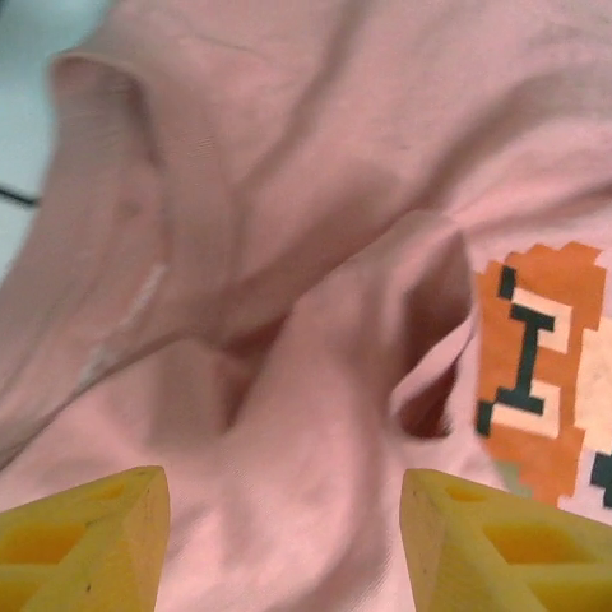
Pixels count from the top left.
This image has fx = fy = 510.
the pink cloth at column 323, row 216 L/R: right
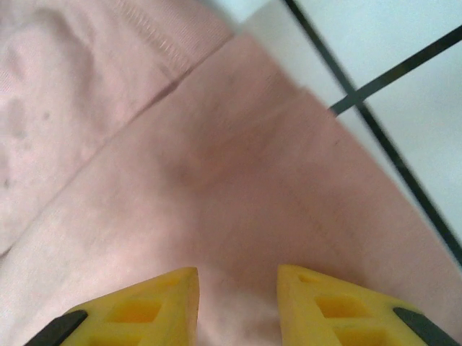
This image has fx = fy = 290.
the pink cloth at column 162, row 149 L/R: left
